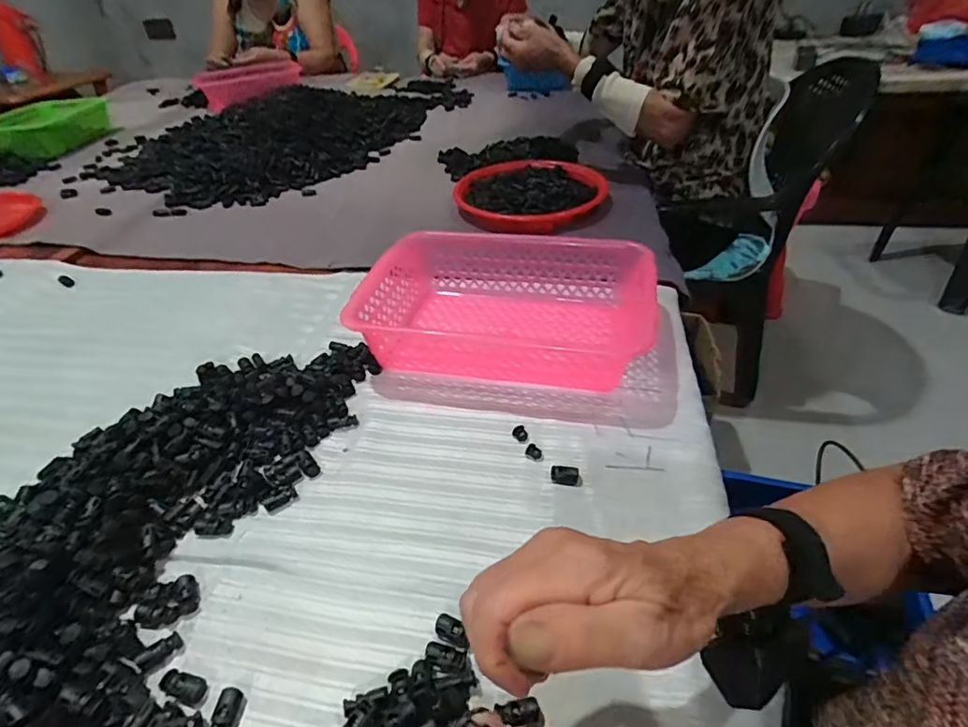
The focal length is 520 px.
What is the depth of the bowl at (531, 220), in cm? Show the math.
Opposite edges: (452, 194), (609, 194)
Physical span ≈ 23.2 cm
Apparent span = 609 - 452 = 157 px
Distance from the camera = focal length · physical span / apparent span = 520 · 23.2 / 157 = 76.8 cm
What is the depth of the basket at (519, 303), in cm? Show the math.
Opposite edges: (348, 299), (658, 323)
Physical span ≈ 33.1 cm
Apparent span = √((658 - 348)² + (323 - 299)²) = 311 px
Distance from the camera = focal length · physical span / apparent span = 520 · 33.1 / 311 = 55.3 cm
